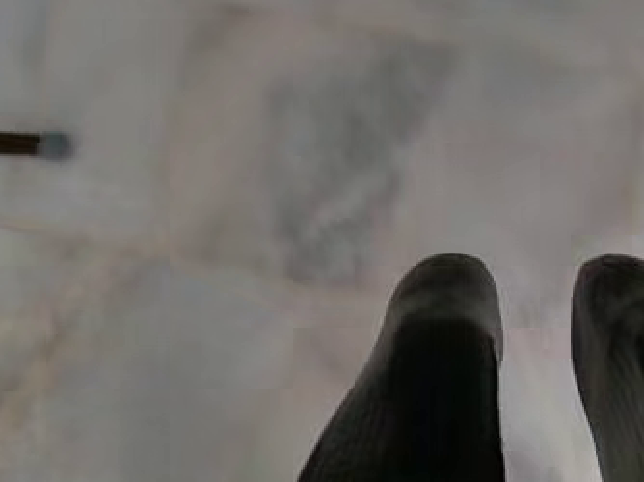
Seen from the camera, the surface at (349, 230) lies at a depth of 70.7 centimetres.
The z-distance from the camera to the surface at (442, 97) is 73.8 centimetres.
The camera's distance to the surface at (81, 124) comes out to 81.8 centimetres.
The camera's distance to the surface at (409, 116) comes out to 73.6 centimetres.
The z-distance from the camera to the surface at (378, 174) is 72.0 centimetres.
In this image, the depth of the surface at (467, 10) is roughly 76.6 centimetres.
